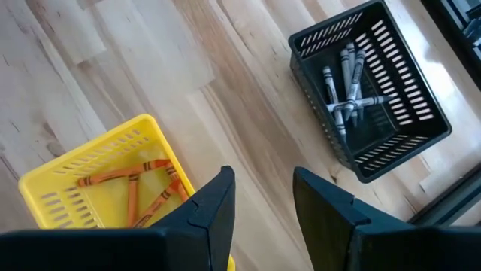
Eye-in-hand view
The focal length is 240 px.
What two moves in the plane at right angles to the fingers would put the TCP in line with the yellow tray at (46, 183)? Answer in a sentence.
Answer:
I'd say 0.17 m left and 0.05 m down.
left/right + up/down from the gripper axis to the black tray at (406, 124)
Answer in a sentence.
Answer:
It's 0.17 m right and 0.03 m down in the gripper's frame.
